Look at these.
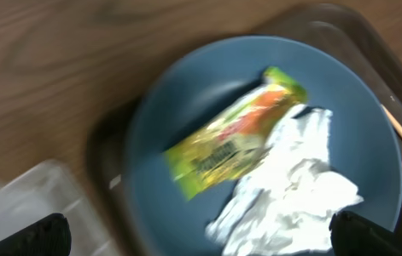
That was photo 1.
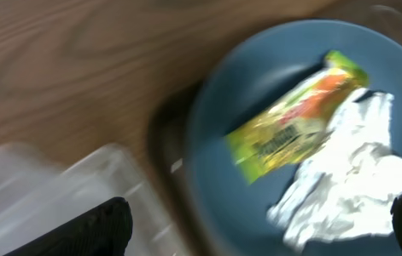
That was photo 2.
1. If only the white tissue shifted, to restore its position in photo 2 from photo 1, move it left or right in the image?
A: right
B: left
A
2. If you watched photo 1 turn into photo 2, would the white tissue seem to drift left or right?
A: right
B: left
A
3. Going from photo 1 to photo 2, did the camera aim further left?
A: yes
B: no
A
